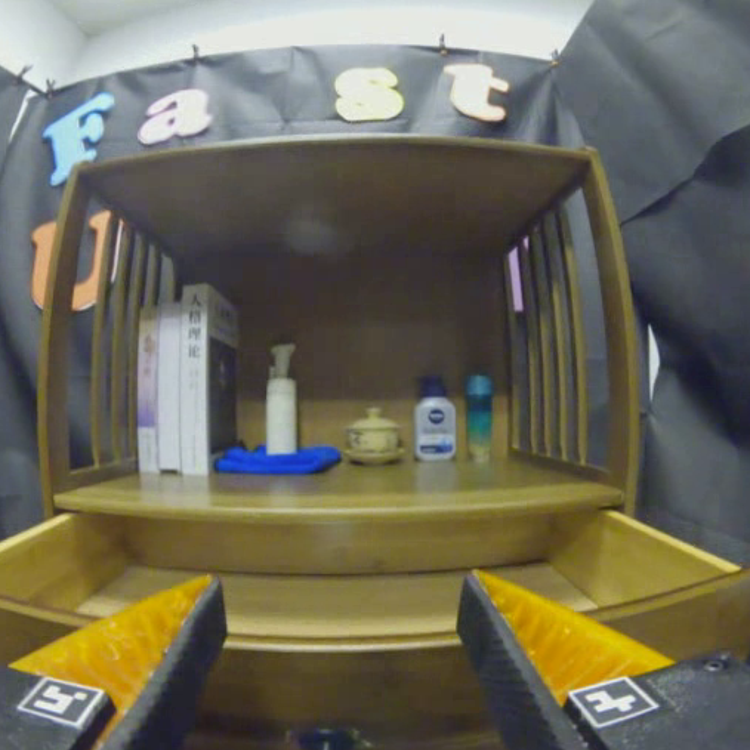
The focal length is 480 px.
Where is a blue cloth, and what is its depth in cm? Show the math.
Location: (314, 459)
Edges: (219, 460), (339, 460)
Size in pixels = 339 - 219 = 120 px
Actual size ≈ 16.0 cm
Distance from the camera = focal length · actual size / size in pixels = 480 · 16.0 / 120 = 64.0 cm
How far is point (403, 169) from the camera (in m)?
0.45
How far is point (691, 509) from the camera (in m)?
0.73
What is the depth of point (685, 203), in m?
0.69
